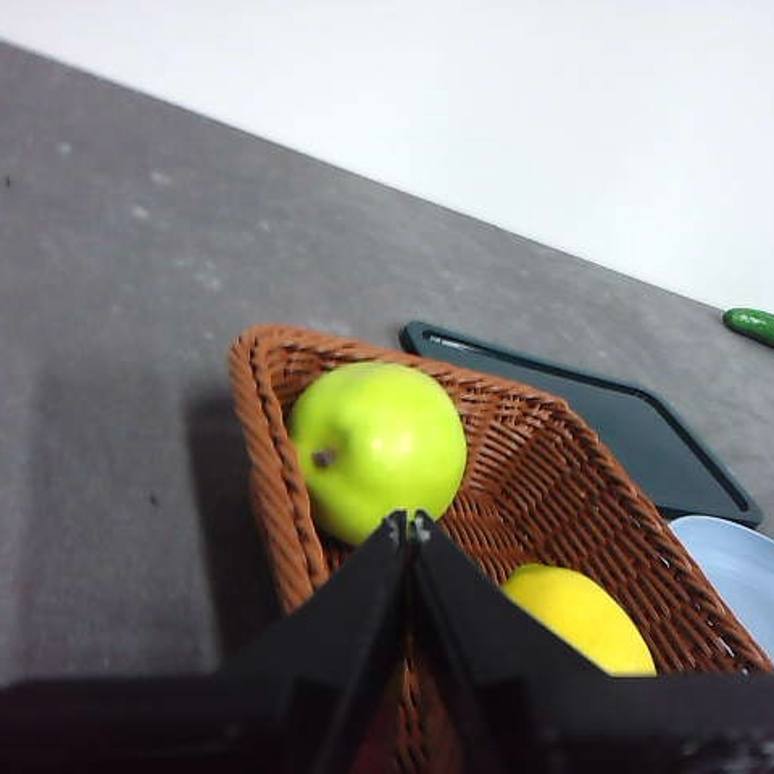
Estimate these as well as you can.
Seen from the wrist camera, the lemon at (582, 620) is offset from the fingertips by 58 mm right.
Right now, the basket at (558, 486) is 255 mm from the gripper tips.
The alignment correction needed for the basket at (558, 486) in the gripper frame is 77 mm right and 106 mm down.
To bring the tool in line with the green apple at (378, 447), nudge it left.
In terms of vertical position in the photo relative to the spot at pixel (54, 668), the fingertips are further up.
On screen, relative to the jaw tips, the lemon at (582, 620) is lower.
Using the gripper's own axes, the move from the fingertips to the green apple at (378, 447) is 11 mm left, 39 mm down and 122 mm forward.
